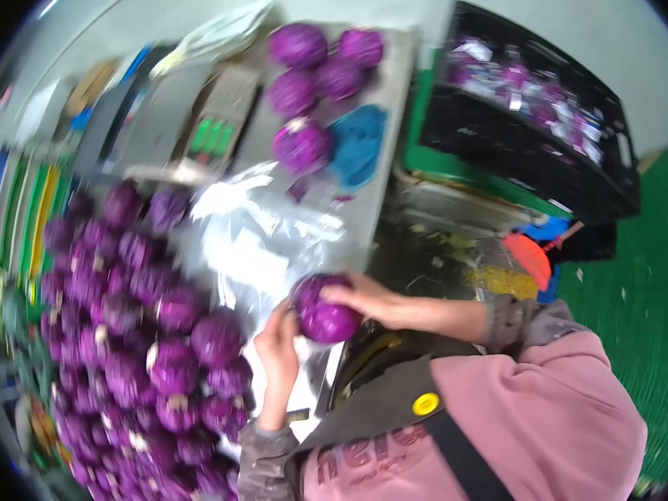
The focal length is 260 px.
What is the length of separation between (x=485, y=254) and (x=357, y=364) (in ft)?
3.541

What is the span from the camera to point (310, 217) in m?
0.517

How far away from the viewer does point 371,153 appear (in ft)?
1.613

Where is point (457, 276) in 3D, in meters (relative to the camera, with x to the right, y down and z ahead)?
(0.609, 0.128, 1.156)

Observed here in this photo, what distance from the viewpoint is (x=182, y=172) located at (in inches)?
19.16

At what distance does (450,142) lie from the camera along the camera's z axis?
0.501 m

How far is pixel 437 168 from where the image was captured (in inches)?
26.28

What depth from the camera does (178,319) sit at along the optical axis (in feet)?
1.384

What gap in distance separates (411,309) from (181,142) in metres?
0.574

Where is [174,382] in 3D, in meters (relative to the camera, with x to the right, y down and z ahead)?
(-0.289, 0.233, 0.347)

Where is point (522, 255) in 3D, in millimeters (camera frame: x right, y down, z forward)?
(976, 22, 1068)

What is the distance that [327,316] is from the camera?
1.056ft

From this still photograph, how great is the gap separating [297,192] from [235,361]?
0.361m

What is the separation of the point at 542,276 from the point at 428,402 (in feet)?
4.357

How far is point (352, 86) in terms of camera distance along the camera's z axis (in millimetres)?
465

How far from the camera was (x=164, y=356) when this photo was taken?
35.2cm

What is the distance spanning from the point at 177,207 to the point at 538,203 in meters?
1.002

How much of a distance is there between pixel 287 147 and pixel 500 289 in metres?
1.262
